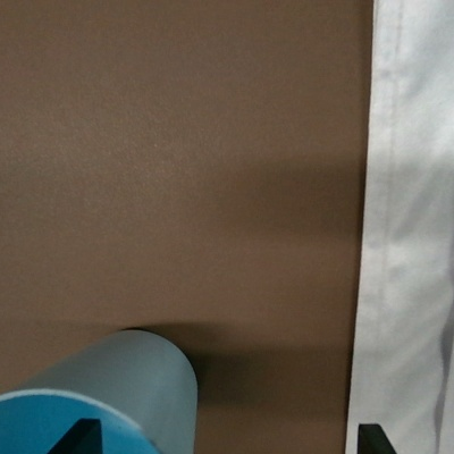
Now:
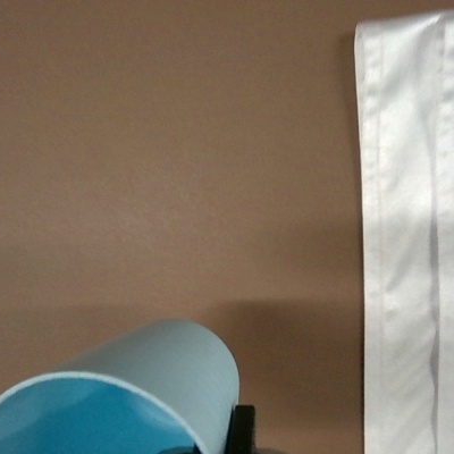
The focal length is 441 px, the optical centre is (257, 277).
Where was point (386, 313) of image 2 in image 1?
[390, 271]
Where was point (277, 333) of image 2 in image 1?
[240, 290]
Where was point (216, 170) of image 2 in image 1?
[160, 50]
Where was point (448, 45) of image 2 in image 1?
out of view
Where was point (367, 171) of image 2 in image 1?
[380, 65]
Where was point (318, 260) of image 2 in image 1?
[302, 192]
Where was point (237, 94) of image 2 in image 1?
out of view
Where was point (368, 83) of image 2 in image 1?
out of view
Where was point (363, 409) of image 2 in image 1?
[349, 394]
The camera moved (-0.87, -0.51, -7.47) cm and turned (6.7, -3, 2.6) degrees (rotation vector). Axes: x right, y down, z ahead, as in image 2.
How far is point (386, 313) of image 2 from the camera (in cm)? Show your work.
Same point in image 1: (390, 271)
Lens distortion: small
With the camera's turn undone = (390, 271) rotated by (-6.7, 3, -2.6) degrees = (417, 316)
Disparity in x = 417 - 386 = 31 px
Pixels from centre = 417 - 257 = 160 px
Depth = (focal length · move right - pixels from centre · move ahead) / disparity = (441 · (-0.87) - 160 · (-7.47)) / 31 = (-383.67 - (-1195.2)) / 31 = 811.53 / 31 = 26.2 cm
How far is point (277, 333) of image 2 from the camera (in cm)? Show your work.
Same point in image 1: (240, 290)
Lens distortion: small
With the camera's turn undone = (240, 290) rotated by (-6.7, 3, -2.6) degrees = (265, 342)
Disparity in x = 265 - 277 = -12 px
Pixels from centre = 265 - 257 = 8 px
Depth = (focal length · move right - pixels from centre · move ahead) / disparity = (441 · (-0.87) - 8 · (-7.47)) / (-12) = (-383.67 - (-59.76)) / (-12) = -323.91 / (-12) = 27.0 cm
